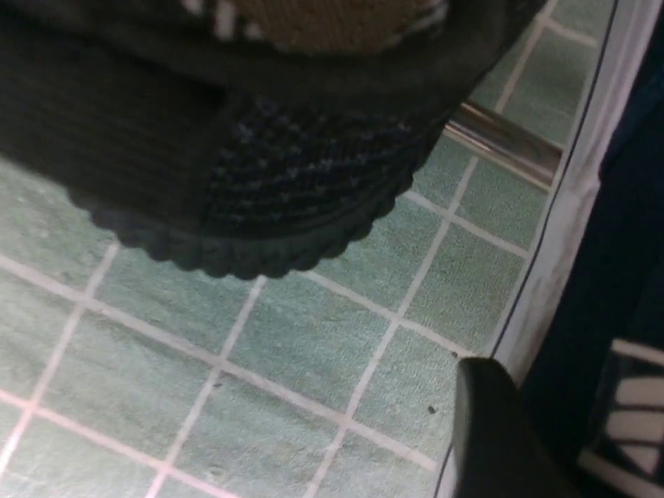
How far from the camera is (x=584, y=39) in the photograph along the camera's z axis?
222mm

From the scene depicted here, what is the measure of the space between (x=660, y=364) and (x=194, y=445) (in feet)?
0.50

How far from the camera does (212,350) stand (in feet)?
0.66

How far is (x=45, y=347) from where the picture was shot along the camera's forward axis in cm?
19.1

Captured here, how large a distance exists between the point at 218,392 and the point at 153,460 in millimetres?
30

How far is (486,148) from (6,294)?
6.20 inches

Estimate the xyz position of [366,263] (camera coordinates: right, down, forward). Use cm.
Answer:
(1.1, 0.5, 20.9)

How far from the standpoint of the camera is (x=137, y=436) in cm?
19.7

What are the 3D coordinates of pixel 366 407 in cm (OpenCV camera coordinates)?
(1.2, 5.3, 21.2)

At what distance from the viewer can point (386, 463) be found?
212 millimetres

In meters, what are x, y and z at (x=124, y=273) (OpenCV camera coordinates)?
(-0.065, 0.008, 0.196)

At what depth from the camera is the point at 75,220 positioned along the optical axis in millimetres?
190

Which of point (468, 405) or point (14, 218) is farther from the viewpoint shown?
point (14, 218)

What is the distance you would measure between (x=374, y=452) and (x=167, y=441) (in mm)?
69

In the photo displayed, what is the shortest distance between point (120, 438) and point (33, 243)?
0.219 feet

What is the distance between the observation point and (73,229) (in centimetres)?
18.9

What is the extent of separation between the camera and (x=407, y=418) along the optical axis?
0.21 metres

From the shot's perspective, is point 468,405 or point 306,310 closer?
point 468,405

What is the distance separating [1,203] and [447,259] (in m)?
0.14

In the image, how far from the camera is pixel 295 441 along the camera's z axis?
0.21 metres
